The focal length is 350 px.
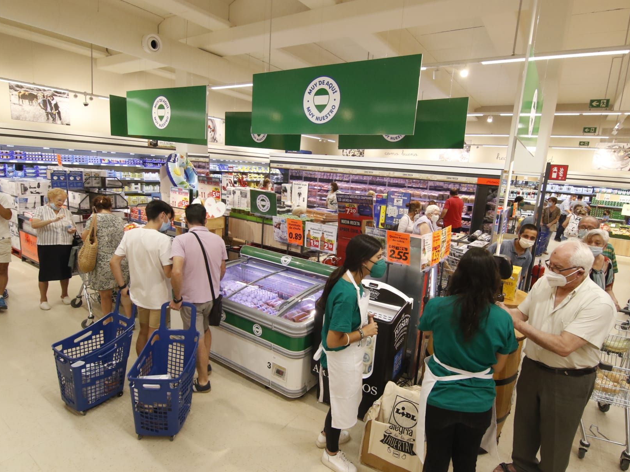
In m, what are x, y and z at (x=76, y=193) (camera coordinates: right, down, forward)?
(-4.33, -0.76, 6.49)

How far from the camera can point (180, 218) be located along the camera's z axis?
5637mm

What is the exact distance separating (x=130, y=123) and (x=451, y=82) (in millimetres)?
8722

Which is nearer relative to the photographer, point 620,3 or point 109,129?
point 620,3

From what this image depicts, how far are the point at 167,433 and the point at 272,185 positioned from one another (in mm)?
9134

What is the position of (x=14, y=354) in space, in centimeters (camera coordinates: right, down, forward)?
(-325, 129, 388)

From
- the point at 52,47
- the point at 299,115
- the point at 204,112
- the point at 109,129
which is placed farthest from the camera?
the point at 109,129

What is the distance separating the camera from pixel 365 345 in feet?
8.03

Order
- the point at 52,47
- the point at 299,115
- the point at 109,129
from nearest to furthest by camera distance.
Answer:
the point at 299,115 < the point at 52,47 < the point at 109,129

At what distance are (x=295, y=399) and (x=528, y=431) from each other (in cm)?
196

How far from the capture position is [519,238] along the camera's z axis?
400 cm

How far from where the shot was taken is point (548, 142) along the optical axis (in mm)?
6776

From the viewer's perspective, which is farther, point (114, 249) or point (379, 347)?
point (114, 249)

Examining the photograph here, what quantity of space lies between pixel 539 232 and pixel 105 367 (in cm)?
876

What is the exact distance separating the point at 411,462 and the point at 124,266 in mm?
3627

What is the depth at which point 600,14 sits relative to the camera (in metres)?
6.53

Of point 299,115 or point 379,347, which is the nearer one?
point 379,347

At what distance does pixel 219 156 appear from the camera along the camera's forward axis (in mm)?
14934

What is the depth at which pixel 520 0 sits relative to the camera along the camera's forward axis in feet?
15.9

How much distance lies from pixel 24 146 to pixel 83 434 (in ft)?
33.4

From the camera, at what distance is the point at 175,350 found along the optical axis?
125 inches

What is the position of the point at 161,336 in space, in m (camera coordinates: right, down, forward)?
(-1.35, 0.89, 3.13)

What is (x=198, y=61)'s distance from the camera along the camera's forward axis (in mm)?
8831
